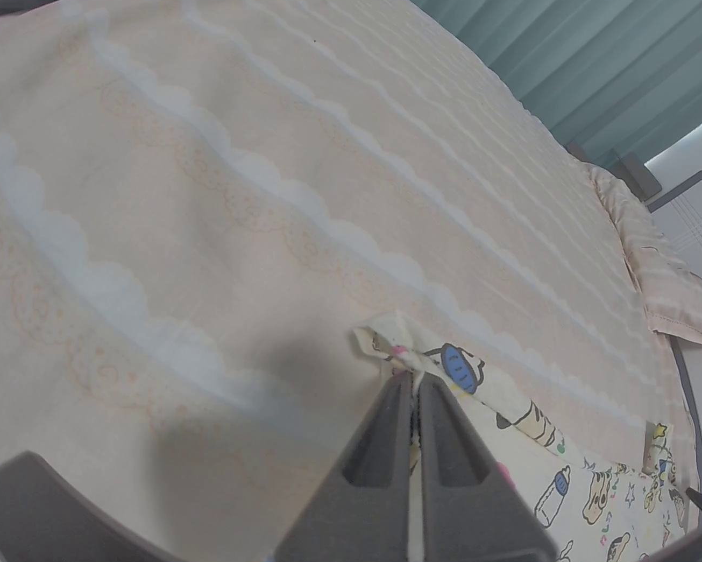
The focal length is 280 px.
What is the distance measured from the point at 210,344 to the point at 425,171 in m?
0.171

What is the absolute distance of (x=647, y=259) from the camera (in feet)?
1.387

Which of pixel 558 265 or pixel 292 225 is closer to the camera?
pixel 292 225

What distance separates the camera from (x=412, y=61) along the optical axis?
0.294 meters

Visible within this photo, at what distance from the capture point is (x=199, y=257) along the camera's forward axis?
96mm

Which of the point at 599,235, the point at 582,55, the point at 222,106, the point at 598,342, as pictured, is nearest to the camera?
the point at 222,106

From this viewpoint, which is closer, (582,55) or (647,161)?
(582,55)

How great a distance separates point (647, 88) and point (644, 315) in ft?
3.721

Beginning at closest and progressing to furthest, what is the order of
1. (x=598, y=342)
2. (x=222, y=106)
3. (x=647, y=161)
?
1. (x=222, y=106)
2. (x=598, y=342)
3. (x=647, y=161)

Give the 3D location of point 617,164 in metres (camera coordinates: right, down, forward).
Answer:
(1.282, -0.533, 0.879)

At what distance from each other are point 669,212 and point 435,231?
126.3 centimetres

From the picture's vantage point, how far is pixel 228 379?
0.283 feet

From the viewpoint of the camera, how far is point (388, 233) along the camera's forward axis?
144 millimetres

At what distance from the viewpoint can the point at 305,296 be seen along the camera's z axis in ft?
0.359

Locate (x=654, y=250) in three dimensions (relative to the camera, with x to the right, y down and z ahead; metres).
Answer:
(0.740, -0.042, 0.430)

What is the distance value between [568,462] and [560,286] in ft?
0.561

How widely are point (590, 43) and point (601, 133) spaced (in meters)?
0.439

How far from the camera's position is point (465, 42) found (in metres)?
0.814

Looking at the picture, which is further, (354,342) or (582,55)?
(582,55)

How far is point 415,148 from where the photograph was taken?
0.636ft

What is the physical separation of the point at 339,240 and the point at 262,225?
3.5 centimetres

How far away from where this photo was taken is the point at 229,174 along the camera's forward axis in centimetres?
11.3

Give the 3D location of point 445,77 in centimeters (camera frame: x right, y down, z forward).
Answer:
(13.3, -30.8, 33.6)
